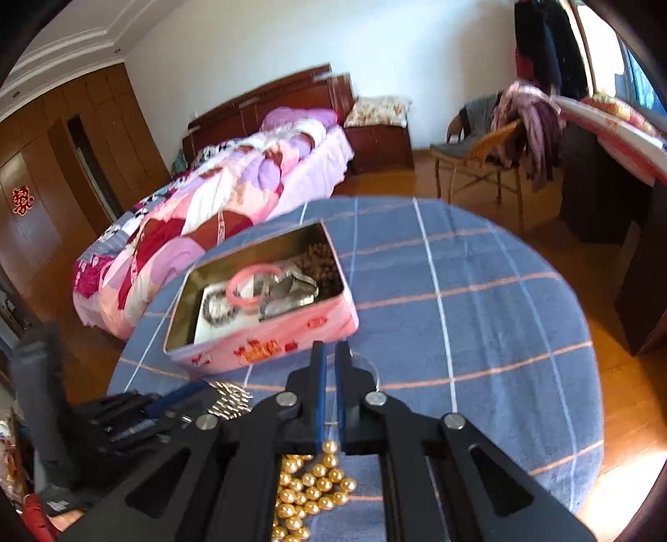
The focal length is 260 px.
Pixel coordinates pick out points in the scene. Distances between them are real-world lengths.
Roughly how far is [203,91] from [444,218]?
3.143m

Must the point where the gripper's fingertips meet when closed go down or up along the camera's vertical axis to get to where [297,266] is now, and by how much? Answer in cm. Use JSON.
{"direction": "up", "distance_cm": 5.8}

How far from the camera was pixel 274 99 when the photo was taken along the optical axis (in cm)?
189.9

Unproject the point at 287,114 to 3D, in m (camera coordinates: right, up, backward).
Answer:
(-0.323, 1.423, -1.785)

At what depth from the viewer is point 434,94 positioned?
64.80 inches

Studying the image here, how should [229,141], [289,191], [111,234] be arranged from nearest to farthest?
[289,191], [111,234], [229,141]

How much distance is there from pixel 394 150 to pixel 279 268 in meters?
1.955

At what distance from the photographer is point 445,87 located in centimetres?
155.9

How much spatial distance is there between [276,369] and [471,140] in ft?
4.625

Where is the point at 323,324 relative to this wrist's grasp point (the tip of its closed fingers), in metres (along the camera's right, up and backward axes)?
(-0.003, 0.002, -0.089)

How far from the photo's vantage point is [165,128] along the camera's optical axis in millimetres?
2438

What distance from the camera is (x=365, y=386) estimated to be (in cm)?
8.5

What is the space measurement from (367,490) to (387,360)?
10.8cm

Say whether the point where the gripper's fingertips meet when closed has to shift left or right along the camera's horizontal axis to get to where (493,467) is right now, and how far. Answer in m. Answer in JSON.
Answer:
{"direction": "right", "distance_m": 0.045}

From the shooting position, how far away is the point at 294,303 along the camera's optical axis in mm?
264

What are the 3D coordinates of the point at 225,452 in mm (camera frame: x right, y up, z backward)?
(-30, -51, -61)

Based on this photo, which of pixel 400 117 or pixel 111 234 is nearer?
pixel 111 234

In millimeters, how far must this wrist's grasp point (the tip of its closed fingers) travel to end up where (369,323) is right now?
114

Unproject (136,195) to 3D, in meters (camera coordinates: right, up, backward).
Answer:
(-2.432, 1.146, -2.486)

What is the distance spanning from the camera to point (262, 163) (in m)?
0.968

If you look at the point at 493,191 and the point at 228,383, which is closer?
the point at 228,383

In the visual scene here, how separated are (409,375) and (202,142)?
3092 millimetres

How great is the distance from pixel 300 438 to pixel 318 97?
7.860 ft

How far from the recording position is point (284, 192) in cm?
103.5

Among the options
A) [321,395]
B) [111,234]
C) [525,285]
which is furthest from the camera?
[111,234]

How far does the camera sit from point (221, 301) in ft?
1.059

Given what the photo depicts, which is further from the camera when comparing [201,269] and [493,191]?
[493,191]
